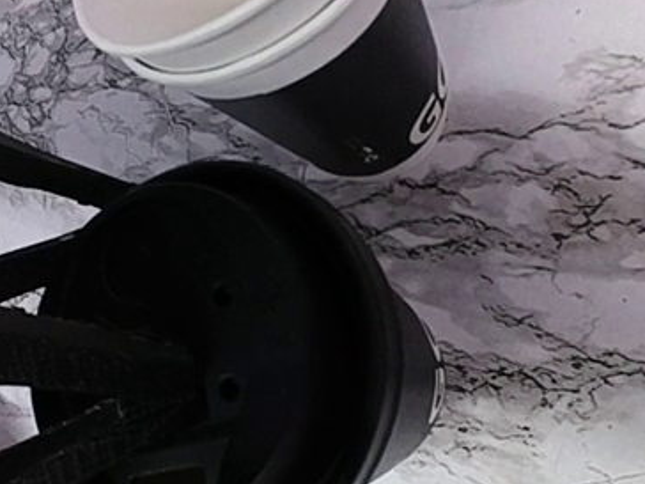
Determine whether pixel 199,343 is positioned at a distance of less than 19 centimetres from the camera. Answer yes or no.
Yes

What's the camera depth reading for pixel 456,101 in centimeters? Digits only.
23.3

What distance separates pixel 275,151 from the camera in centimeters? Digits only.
26.4

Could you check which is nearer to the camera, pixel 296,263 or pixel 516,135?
pixel 296,263

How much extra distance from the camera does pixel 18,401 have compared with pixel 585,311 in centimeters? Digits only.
10.4

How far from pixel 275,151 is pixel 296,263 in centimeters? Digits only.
15.5

